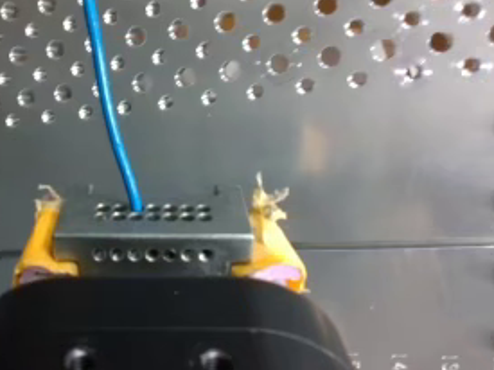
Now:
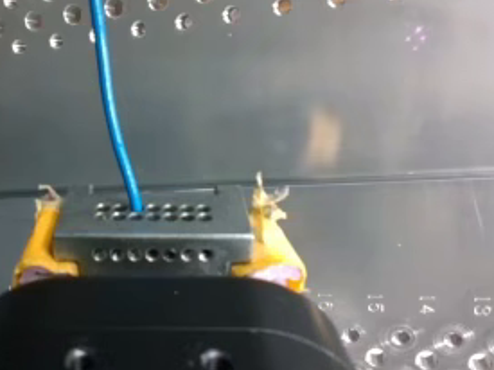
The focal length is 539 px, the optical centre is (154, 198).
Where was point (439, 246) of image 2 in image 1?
[409, 308]
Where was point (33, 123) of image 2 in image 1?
[26, 190]
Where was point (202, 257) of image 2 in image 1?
moved
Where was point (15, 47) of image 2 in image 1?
[9, 121]
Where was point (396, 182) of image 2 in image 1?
[367, 249]
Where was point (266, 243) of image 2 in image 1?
on the gripper
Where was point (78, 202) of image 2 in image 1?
on the gripper
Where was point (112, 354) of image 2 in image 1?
on the gripper
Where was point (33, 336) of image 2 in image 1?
on the gripper
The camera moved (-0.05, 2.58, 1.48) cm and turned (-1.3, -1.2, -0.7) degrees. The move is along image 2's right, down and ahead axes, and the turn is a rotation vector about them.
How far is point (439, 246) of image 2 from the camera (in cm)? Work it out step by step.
In image 1: (409, 308)
Lens distortion: small
Corrected for the turn = (409, 308) rotated by (1.3, 1.2, 0.7) degrees = (420, 300)
Shift in y = 300 - 246 = 54 px
Pixels from centre = 300 - 198 = 102 px
Depth = (focal length * move down - pixels from centre * move ahead) / shift = (539 * 2.58 - 102 * 1.48) / 54 = (1390.62 - 150.96) / 54 = 1239.66 / 54 = 23.0 cm
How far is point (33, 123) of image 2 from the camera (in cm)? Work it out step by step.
In image 1: (26, 190)
Lens distortion: small
Corrected for the turn = (26, 190) rotated by (1.3, 1.2, 0.7) degrees = (38, 176)
Shift in y = 176 - 123 = 53 px
Pixels from centre = 176 - 198 = -22 px
Depth = (focal length * move down - pixels from centre * move ahead) / shift = (539 * 2.58 - (-22) * 1.48) / 53 = (1390.62 - (-32.56)) / 53 = 1423.18 / 53 = 26.9 cm
